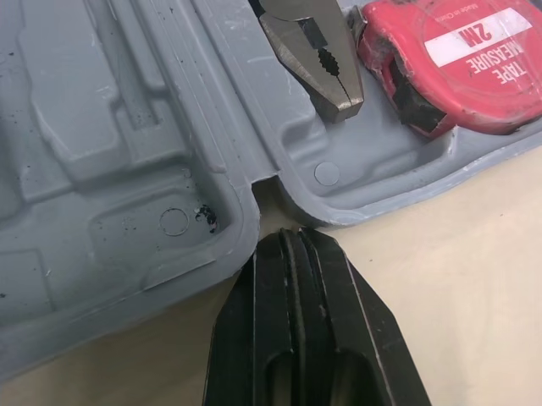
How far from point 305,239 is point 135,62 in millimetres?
72

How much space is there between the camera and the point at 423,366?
0.089m

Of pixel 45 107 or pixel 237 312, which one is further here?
pixel 45 107

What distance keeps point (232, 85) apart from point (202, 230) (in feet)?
0.141

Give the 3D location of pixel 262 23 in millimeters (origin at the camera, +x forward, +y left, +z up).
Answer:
(107, 3, 59)

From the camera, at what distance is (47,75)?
3.68 inches

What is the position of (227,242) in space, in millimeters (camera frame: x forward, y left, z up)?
(75, 10, -9)

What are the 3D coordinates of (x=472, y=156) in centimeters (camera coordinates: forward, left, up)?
(9.4, -5.7, 1.4)

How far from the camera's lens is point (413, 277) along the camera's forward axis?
9.7 cm

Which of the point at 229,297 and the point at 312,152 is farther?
the point at 312,152

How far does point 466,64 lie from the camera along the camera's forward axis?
99 millimetres

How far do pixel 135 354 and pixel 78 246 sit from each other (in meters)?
0.031

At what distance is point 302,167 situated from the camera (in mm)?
97

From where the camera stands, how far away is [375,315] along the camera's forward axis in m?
0.063

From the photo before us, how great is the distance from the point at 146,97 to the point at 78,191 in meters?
0.032

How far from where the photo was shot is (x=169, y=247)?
85 millimetres

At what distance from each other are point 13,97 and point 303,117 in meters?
0.082

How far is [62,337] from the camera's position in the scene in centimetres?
6.3

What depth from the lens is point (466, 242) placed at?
102 millimetres

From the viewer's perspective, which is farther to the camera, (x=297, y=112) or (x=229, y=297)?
(x=297, y=112)
